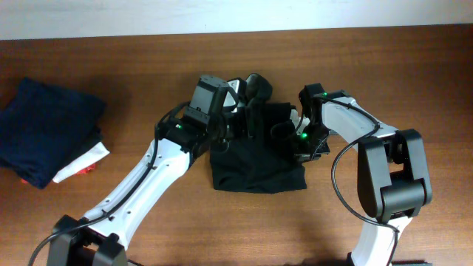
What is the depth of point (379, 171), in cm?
50.9
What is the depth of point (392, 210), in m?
0.518
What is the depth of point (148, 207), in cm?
49.0
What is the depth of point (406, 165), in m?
0.553
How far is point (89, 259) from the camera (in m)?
0.455
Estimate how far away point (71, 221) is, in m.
0.422
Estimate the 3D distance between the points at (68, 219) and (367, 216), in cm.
47.2
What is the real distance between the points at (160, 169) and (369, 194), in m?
0.324
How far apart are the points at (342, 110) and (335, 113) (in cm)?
1.6
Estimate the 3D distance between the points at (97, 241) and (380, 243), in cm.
46.5
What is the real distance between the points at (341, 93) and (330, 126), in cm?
8.4
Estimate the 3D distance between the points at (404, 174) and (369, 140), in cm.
8.0
